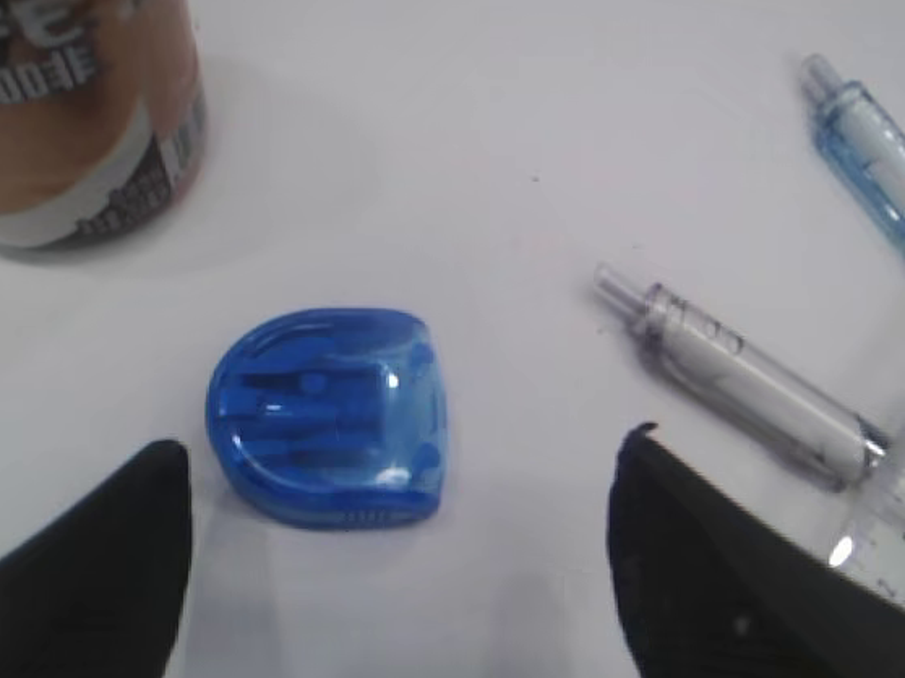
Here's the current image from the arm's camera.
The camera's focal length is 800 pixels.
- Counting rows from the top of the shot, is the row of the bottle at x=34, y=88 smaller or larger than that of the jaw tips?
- Smaller.
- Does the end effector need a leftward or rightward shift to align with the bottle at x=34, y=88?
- Left.
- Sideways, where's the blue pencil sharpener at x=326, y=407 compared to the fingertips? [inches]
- Left: 0.5 inches.
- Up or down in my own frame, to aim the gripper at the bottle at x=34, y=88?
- Up.
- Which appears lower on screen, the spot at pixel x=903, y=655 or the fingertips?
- The spot at pixel x=903, y=655.
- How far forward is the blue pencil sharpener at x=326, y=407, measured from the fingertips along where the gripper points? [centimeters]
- Roughly 1.6 centimeters.
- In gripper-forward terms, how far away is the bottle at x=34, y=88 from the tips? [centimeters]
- Roughly 1.7 centimeters.
